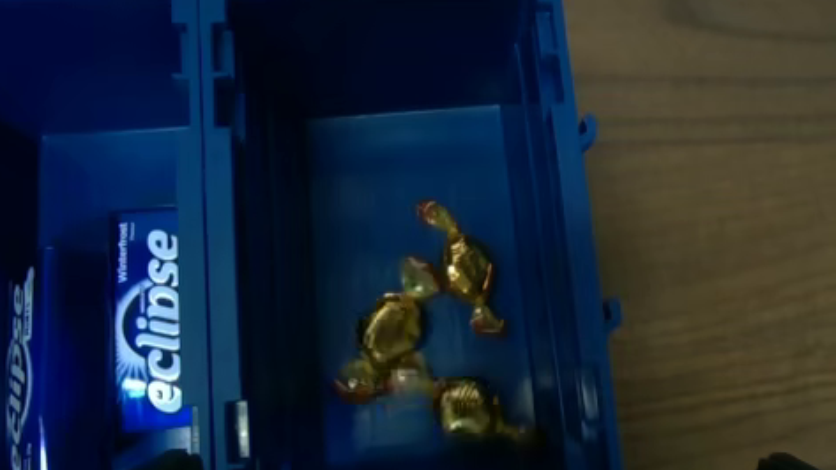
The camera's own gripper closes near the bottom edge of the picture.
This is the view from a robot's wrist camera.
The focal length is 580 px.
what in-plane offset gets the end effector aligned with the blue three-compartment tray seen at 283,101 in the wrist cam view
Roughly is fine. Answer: Move 76 mm left and 30 mm up.
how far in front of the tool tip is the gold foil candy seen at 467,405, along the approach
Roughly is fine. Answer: 91 mm from the fingertips.
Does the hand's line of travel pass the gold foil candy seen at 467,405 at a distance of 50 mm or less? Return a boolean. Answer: false
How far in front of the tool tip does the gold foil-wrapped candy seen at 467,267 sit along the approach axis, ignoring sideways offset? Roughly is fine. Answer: Roughly 123 mm.
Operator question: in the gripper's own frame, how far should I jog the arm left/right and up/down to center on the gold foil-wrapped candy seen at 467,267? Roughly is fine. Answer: Move the gripper 10 mm left and 28 mm down.
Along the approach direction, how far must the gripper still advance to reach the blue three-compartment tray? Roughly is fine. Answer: Estimated 139 mm.
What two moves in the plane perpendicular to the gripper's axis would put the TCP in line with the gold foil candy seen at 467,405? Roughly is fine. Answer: The alignment correction needed for the gold foil candy seen at 467,405 in gripper coordinates is 9 mm left and 69 mm down.
